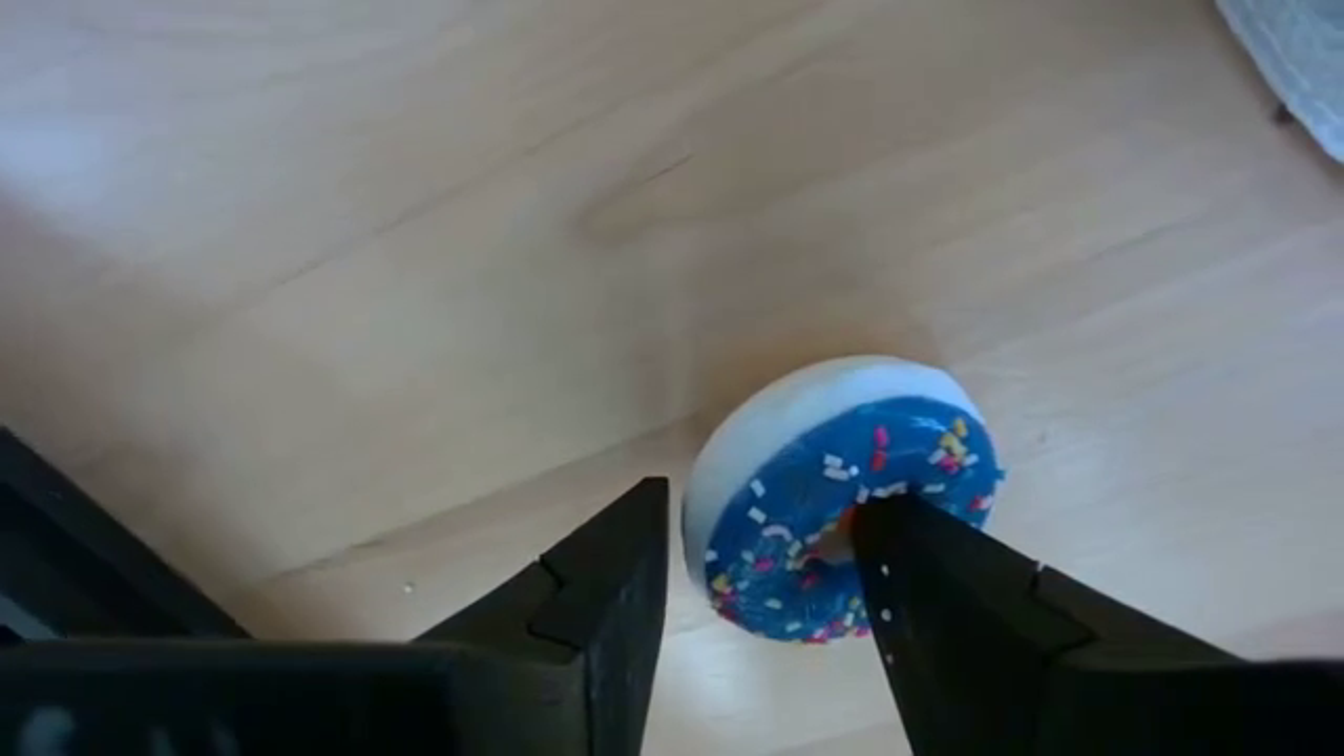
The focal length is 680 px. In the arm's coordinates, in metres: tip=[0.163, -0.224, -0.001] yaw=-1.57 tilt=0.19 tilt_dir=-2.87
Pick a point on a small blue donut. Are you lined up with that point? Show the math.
Small blue donut: pixel (851, 517)
Spot straight below the gripper: (740, 503)
Gap right in the picture ≈ 0.015 m
Gap up in the picture ≈ 0.005 m, ignoring height (the point only appears below the landing spot because of the viewpoint)
Picture right, in the arm's axes = (cos(yaw), sin(yaw)) = (cos(-1.57), sin(-1.57)) = (0.001, -1.000)
Picture up, in the arm's axes = (-sin(yaw), cos(yaw)) = (1.000, 0.001)
Move = gap right × picture right + gap up × picture up = 0.015 × (0.001, -1.000) + 0.005 × (1.000, 0.001) = (0.005, -0.015) m
Goal = tip + move = (0.163, -0.224) + (0.005, -0.015) = (0.168, -0.239) m
Distance to move = √(0.005² + (-0.015)²) = 0.016 m
Lined up (within 0.02 m)? 0.016 < 0.02, so yes
